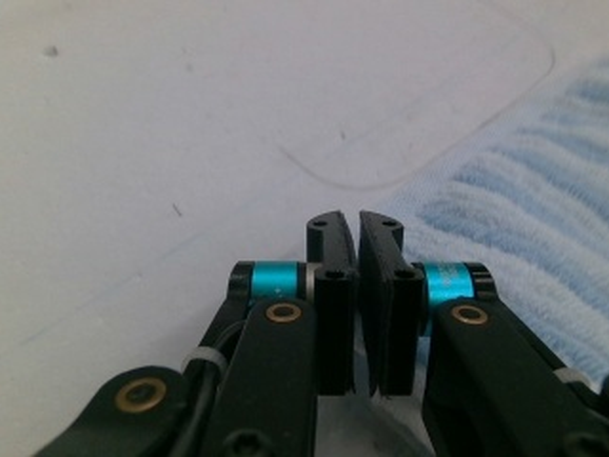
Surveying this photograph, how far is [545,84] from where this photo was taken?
17.6 cm

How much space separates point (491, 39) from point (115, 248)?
0.613ft

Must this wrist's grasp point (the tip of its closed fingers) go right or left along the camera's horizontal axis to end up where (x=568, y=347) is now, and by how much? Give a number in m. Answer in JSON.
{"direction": "right", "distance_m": 0.057}

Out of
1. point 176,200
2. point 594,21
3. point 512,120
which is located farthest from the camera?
point 594,21

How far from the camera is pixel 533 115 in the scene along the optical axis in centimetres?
16.5

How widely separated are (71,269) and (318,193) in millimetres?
79

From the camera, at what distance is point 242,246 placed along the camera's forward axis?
126 millimetres

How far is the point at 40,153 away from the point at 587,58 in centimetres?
23.4

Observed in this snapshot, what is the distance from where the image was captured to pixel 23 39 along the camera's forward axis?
176 millimetres

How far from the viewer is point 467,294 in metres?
0.08

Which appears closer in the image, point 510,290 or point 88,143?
point 510,290

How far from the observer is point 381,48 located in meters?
0.18

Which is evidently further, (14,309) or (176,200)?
(176,200)

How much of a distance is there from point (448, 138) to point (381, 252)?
0.302 ft

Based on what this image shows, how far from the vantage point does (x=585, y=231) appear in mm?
134

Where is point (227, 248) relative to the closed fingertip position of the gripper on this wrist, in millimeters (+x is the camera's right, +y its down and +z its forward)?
(-35, 0, 14)

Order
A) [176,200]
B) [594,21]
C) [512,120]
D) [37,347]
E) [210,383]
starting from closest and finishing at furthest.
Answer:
[210,383]
[37,347]
[176,200]
[512,120]
[594,21]

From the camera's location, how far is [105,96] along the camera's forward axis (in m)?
0.16

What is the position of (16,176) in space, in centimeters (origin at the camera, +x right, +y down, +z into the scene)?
(-9.6, -1.7, 13.7)

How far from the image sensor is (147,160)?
143 mm

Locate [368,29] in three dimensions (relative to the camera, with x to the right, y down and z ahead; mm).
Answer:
(30, -93, 191)

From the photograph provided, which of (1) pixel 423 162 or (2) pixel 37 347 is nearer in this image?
(2) pixel 37 347

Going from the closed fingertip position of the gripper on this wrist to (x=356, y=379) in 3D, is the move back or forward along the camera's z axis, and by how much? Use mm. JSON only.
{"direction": "back", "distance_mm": 21}

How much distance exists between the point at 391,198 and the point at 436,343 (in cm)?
7.5

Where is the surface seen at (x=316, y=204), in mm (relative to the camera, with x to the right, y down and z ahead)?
(4, -8, 136)

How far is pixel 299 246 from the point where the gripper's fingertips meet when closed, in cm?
2.0

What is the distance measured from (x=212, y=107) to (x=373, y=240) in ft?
0.33
